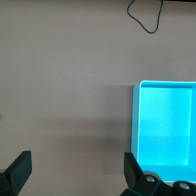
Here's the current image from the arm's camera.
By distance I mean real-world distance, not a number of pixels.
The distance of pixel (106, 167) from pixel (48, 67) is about 428 millimeters.
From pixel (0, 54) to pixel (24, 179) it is 561 millimeters.
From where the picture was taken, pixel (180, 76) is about 596 millimeters away.
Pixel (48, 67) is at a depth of 565 millimeters.
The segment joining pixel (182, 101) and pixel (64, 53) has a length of 467 millimeters.
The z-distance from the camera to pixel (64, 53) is 567 millimeters.
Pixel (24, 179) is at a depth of 130 millimeters.
